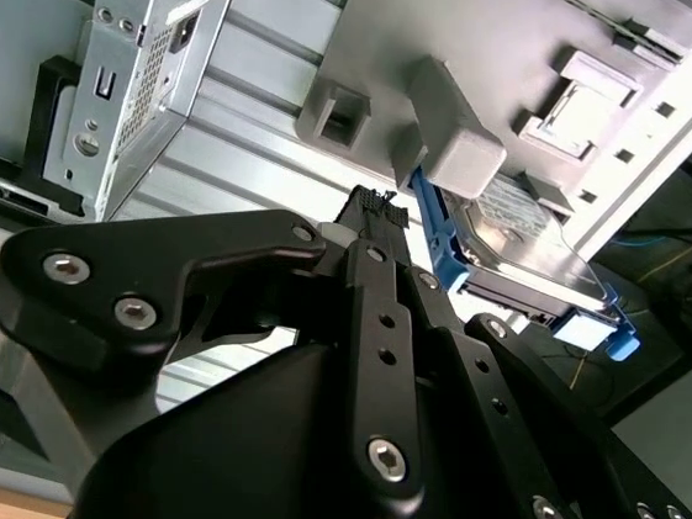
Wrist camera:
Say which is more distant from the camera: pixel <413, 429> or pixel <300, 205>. Pixel <300, 205>
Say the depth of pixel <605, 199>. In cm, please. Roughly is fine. About 39 centimetres
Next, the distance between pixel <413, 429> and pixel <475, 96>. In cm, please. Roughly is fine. About 31 centimetres
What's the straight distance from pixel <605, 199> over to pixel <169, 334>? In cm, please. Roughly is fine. About 40 centimetres
